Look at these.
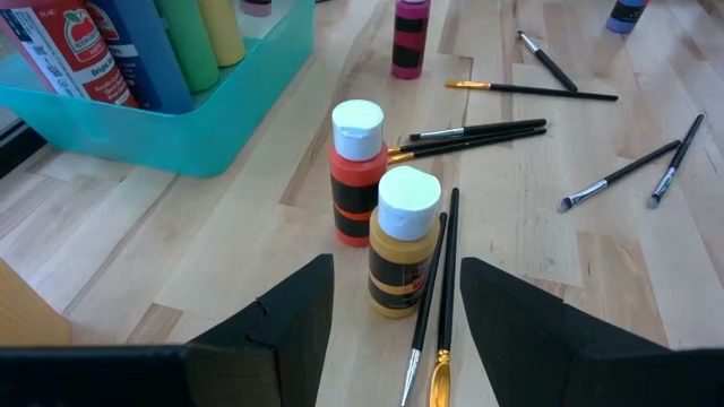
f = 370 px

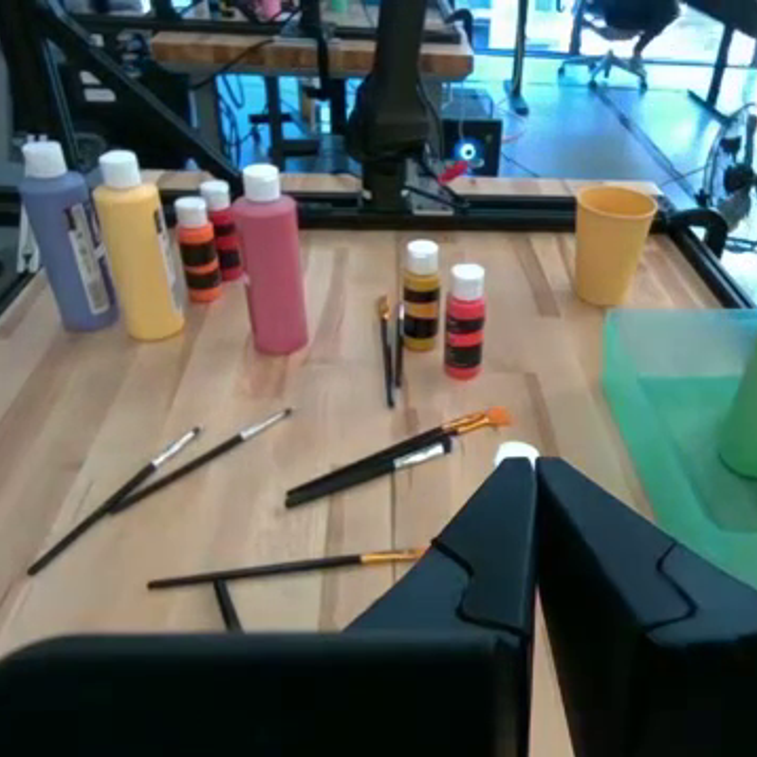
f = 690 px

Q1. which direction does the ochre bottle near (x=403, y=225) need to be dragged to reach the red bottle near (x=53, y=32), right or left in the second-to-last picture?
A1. left

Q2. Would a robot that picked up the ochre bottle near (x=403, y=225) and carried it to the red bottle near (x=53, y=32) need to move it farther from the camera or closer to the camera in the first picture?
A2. farther

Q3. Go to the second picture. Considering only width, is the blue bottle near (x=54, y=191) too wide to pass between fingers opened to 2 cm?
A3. yes

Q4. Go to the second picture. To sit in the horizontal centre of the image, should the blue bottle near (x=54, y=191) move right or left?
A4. right

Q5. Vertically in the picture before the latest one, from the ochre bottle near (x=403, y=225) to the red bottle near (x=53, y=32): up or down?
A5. up

